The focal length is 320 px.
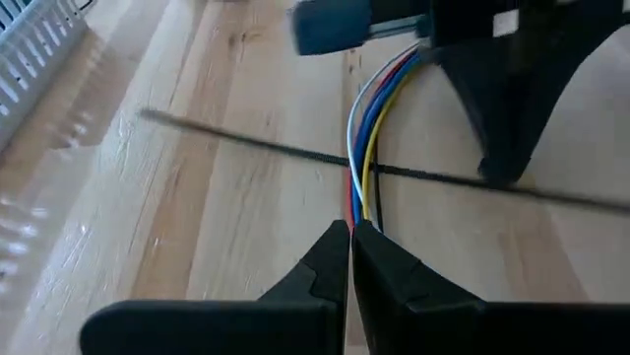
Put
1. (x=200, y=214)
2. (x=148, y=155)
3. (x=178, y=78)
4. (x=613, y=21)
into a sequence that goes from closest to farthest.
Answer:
(x=613, y=21) < (x=200, y=214) < (x=148, y=155) < (x=178, y=78)

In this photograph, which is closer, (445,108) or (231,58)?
(445,108)

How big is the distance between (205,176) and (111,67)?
161mm

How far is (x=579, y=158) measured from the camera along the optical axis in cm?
16.4

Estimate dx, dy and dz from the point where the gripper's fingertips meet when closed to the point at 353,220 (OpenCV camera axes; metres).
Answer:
(0.008, 0.001, 0.051)

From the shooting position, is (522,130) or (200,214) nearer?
(522,130)

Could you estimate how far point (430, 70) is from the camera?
214mm

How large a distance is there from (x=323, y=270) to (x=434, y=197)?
11.1 centimetres

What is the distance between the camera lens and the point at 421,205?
0.529ft

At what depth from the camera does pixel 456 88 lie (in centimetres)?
13.8

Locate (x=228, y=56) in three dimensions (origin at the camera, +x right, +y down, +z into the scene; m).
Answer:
(-0.070, -0.098, 0.253)

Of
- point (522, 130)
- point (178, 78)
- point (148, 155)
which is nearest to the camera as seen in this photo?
point (522, 130)

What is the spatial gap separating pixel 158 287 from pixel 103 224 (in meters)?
0.058

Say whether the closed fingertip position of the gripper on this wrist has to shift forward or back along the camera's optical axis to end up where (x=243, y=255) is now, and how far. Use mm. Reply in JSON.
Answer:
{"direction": "forward", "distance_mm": 50}

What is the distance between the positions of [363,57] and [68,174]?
0.215 m

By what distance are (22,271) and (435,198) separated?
224mm

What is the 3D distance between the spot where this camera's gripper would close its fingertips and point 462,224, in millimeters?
74

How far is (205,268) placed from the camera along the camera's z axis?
0.158 metres

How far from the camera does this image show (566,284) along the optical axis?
13.2 centimetres

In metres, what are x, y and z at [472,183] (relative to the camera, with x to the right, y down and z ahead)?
(0.080, 0.002, 0.164)

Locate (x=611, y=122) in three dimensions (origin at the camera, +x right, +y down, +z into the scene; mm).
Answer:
(161, -31, 172)

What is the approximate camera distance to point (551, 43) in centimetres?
12.0

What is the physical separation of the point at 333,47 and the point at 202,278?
122 millimetres

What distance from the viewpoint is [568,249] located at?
0.140 m

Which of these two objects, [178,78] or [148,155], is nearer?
[148,155]

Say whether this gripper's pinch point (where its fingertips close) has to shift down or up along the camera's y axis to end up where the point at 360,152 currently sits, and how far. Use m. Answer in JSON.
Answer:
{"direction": "up", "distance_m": 0.034}

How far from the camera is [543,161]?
165 mm
